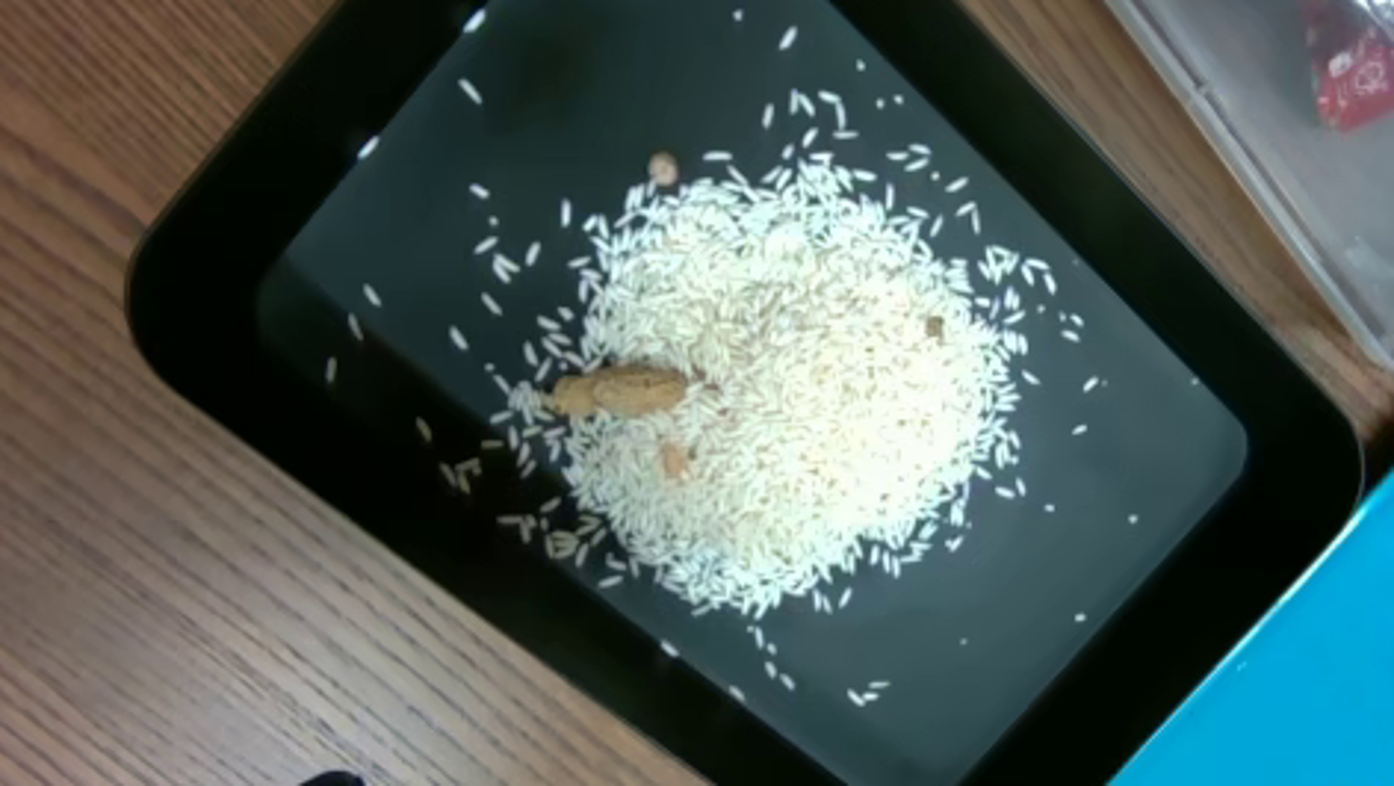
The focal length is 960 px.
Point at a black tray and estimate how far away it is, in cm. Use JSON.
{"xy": [928, 784], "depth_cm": 30.5}
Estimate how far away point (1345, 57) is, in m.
0.25
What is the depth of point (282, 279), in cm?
24.7
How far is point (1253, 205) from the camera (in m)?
0.28
